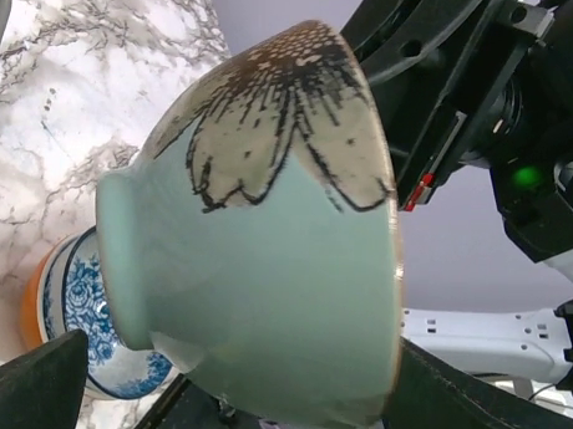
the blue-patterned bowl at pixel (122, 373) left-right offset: Left: 3 inches
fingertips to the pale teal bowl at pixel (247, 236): 2 inches
